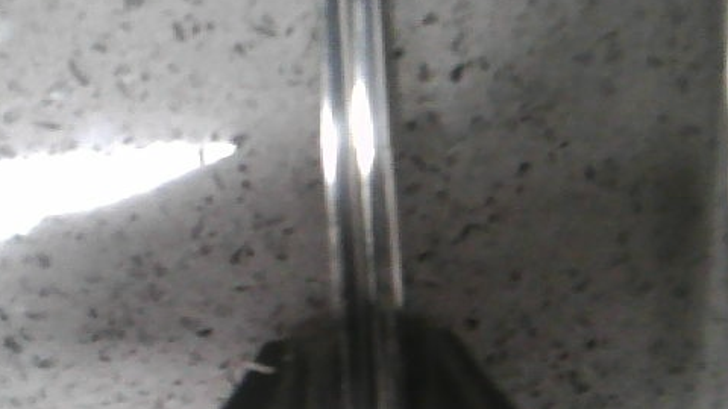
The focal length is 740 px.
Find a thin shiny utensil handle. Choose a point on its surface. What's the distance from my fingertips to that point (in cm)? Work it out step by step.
Where the fingertips would meet: at (367, 396), depth ≈ 11.7 cm
Thin shiny utensil handle: at (355, 117), depth ≈ 11.3 cm
Forward = object depth - fingertip depth = 11.3 - 11.7 = -0.4 cm
Right of the fingertips ≈ -0.2 cm
Down from the fingertips ≈ -4.3 cm
Total distance = √(forward² + right² + down²) = √((-0.4)² + (-0.2)² + (-4.3)²) = 4.3 cm
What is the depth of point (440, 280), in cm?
12.1
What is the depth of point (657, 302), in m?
0.124
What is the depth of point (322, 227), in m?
0.118
